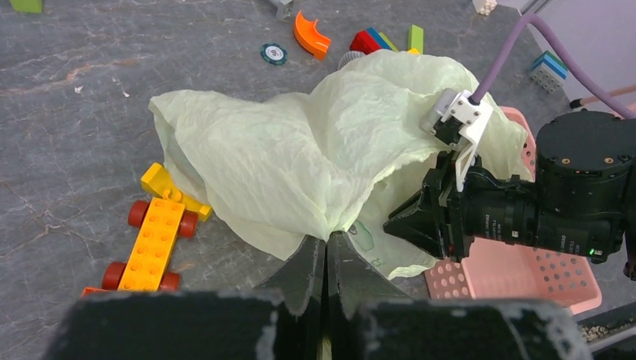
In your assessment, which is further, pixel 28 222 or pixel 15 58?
pixel 15 58

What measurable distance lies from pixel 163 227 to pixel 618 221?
14.86 inches

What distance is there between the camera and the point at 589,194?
22.3 cm

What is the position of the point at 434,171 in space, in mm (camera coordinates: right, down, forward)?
(102, -7, 303)

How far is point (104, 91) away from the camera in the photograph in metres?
0.417

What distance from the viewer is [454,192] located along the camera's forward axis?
0.291 m

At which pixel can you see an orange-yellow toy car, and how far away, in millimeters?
(156, 238), 341 millimeters

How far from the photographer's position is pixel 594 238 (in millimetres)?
247

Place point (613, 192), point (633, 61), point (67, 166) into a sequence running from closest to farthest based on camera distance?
point (613, 192), point (67, 166), point (633, 61)

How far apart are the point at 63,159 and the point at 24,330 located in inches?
6.44

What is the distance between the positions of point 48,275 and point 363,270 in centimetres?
35.0

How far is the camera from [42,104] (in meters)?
0.388

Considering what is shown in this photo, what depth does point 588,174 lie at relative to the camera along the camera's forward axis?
21.2 centimetres

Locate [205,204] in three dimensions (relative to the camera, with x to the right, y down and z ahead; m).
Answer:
(-0.119, 0.026, 0.381)

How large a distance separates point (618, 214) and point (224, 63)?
0.462 m

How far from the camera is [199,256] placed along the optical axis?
372mm

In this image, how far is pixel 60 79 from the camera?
1.334ft

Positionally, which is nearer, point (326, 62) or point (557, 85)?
point (326, 62)

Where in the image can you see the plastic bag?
(307,152)
